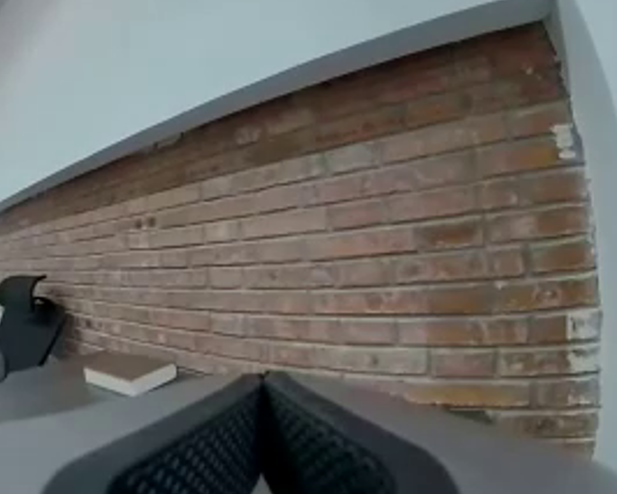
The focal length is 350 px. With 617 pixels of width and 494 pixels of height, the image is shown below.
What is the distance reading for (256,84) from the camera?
24.58 inches

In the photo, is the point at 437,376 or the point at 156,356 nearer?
the point at 437,376

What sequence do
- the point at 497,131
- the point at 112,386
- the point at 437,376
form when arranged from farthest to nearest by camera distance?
the point at 112,386 → the point at 437,376 → the point at 497,131

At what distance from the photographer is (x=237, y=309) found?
0.833 metres

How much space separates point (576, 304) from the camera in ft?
1.692

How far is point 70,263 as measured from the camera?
121.7cm

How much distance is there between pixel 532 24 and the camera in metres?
0.496

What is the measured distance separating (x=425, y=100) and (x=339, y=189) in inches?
9.34

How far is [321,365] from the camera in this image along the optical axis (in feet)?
2.416

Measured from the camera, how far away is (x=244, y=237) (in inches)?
31.92

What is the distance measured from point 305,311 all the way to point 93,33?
1110mm

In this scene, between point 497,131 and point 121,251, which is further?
point 121,251

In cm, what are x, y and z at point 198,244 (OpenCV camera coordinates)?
(-28.6, -0.3, 88.1)

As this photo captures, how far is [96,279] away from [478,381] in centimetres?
119.4

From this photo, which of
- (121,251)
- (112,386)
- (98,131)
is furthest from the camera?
(121,251)

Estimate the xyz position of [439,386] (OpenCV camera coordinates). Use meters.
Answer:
(0.244, 0.259, 0.627)

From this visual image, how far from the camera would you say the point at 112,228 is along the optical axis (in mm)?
1065

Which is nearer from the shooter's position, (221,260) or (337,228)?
(337,228)

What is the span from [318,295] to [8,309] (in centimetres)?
151.8

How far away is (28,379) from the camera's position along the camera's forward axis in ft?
2.581

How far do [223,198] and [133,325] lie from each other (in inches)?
21.72

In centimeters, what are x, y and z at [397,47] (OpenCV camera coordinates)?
(16.1, -33.7, 53.7)

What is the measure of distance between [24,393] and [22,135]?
1142 millimetres
